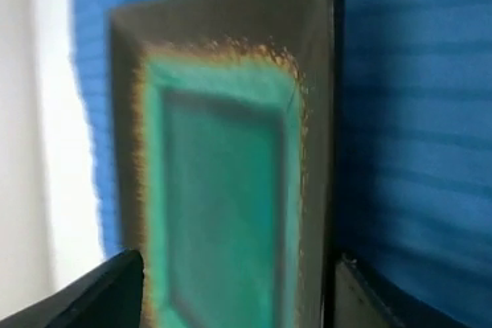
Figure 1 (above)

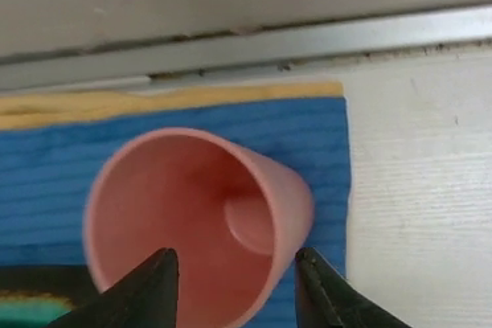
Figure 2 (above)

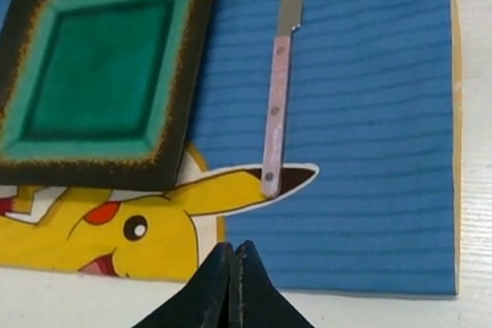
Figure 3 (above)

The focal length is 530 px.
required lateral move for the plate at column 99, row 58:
Left.
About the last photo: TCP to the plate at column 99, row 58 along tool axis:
11in.
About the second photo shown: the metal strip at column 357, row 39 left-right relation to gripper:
Right.
